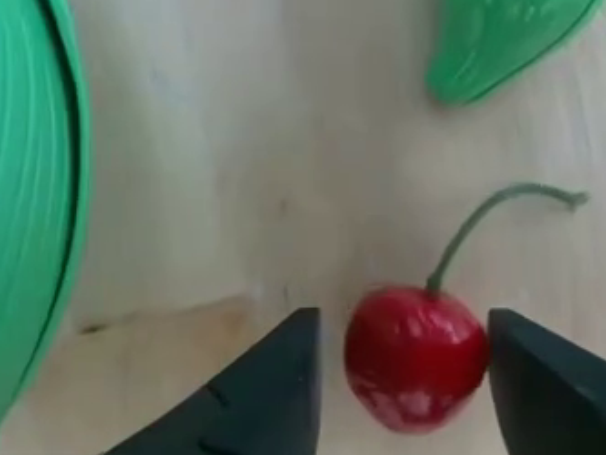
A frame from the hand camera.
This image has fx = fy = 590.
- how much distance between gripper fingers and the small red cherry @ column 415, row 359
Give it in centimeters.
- 0.7 centimeters.
